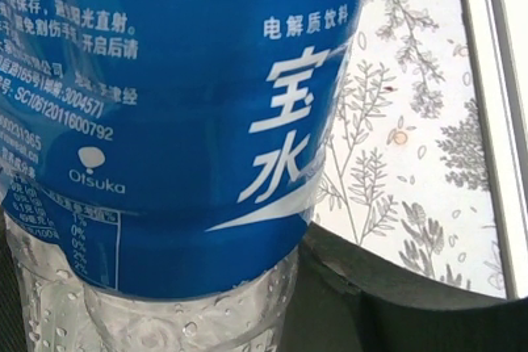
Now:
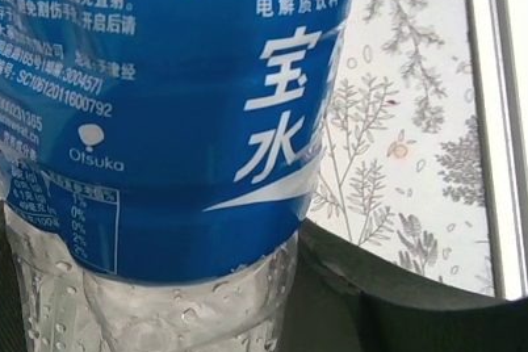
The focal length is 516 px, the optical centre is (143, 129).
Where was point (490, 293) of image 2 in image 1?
[499, 281]
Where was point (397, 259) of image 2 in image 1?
[402, 249]
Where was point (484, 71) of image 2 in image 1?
[480, 53]
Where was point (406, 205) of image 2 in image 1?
[409, 193]
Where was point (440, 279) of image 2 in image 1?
[448, 268]
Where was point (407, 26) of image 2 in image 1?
[401, 11]
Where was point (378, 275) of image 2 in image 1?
on the gripper
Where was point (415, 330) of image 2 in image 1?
on the gripper
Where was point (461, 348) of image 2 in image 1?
on the gripper
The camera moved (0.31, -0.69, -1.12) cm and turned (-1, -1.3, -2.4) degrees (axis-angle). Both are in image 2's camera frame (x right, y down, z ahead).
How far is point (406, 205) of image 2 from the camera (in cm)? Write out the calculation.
In image 1: (409, 193)
Lens distortion: small
Without the rotation = (409, 193) rotated by (1, 1.3, 2.4) degrees = (421, 196)
Shift in x = 421 − 406 = 15 px
Pixels from centre = 421 − 143 = 278 px
Depth = (focal length × move right − pixels from centre × move ahead) ÷ shift = (516 × 0.31 − 278 × (-1.12)) ÷ 15 = (159.96 − (-311.36)) ÷ 15 = 471.32 ÷ 15 = 31.4 cm
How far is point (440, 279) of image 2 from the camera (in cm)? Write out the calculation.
In image 1: (448, 268)
Lens distortion: small
Without the rotation = (448, 268) rotated by (1, 1.3, 2.4) degrees = (457, 273)
Shift in x = 457 − 440 = 17 px
Pixels from centre = 457 − 143 = 314 px
Depth = (focal length × move right − pixels from centre × move ahead) ÷ shift = (516 × 0.31 − 314 × (-1.12)) ÷ 17 = (159.96 − (-351.68)) ÷ 17 = 511.64 ÷ 17 = 30.1 cm
